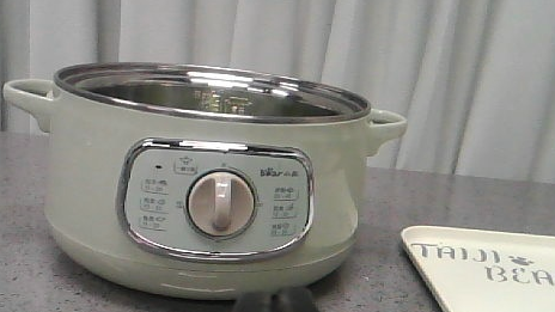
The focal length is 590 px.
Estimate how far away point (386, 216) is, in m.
0.620
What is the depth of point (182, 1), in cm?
76.1
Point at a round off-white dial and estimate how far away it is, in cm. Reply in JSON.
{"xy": [220, 200], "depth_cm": 33.8}
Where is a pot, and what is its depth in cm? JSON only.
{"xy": [202, 182], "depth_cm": 34.3}
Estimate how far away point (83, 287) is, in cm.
40.8
